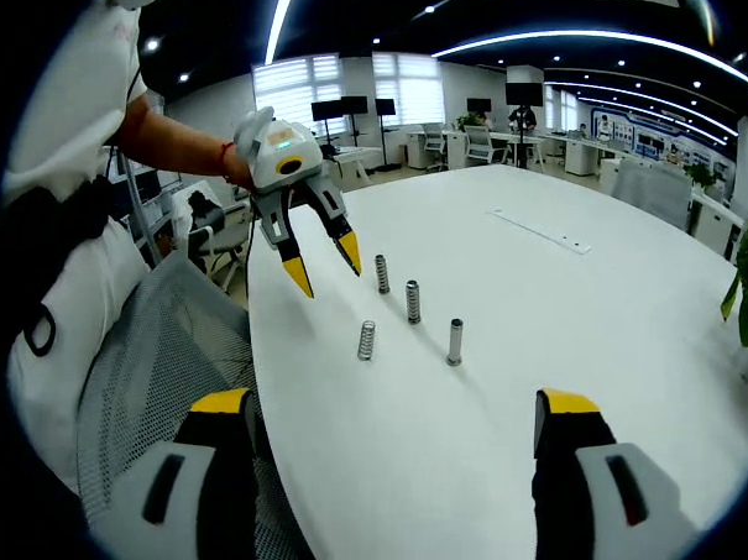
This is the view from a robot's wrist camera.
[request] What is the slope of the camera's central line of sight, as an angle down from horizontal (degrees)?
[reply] approx. 33 deg
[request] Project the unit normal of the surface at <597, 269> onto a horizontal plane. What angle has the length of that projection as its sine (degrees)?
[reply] approx. 0 deg
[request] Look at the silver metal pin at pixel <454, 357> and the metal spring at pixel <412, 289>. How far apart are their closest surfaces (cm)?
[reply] approx. 7.0 cm
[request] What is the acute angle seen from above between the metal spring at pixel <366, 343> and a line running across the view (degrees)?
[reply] approx. 85 deg
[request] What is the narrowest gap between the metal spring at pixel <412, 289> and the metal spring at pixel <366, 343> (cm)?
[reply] approx. 4.3 cm
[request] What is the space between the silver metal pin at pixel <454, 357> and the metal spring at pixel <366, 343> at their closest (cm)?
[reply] approx. 8.4 cm
